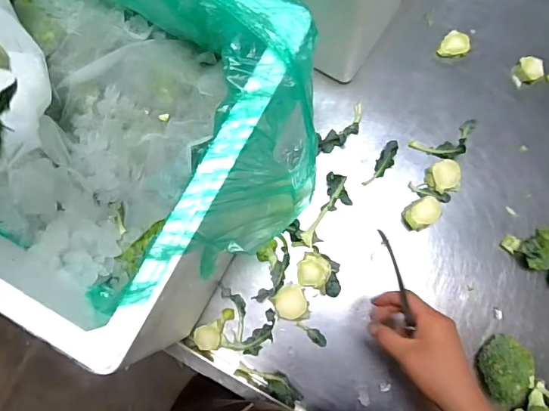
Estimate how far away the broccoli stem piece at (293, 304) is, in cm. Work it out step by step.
Edges: (291, 283), (291, 321)
True span ≈ 5.6 cm
Span in the image = 321 - 283 = 38 px
Focal length ≈ 430 px
Distance from the camera = focal length * true span / span in the image = 430 * 5.6 / 38 = 63.4 cm
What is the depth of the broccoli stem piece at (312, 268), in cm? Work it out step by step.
Edges: (314, 252), (314, 288)
True span ≈ 5.4 cm
Span in the image = 288 - 252 = 36 px
Distance from the camera = focal length * true span / span in the image = 430 * 5.4 / 36 = 64.5 cm
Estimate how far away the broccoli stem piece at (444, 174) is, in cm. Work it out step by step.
Edges: (442, 159), (442, 193)
True span ≈ 5.2 cm
Span in the image = 193 - 159 = 34 px
Distance from the camera = focal length * true span / span in the image = 430 * 5.2 / 34 = 65.8 cm
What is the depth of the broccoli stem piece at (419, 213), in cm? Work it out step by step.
Edges: (404, 223), (441, 202)
True span ≈ 6.3 cm
Span in the image = sqrt((441 - 404)^2 + (223 - 202)^2) = 43 px
Distance from the camera = focal length * true span / span in the image = 430 * 6.3 / 43 = 63.0 cm
